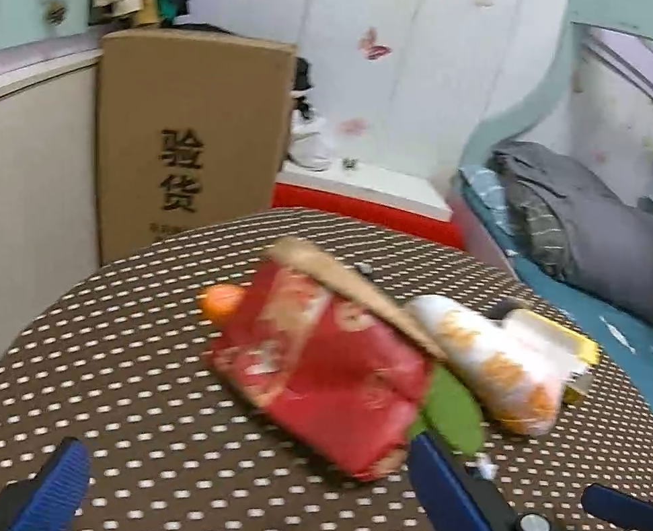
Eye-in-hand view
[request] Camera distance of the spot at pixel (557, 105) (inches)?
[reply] 61.6 in
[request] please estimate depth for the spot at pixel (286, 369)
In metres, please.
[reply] 0.199 m
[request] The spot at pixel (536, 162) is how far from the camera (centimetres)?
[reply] 148.3 cm
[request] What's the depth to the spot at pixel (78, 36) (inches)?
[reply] 31.9 in
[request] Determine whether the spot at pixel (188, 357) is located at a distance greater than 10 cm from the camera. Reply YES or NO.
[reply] YES
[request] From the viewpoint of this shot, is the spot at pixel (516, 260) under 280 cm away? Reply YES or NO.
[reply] YES
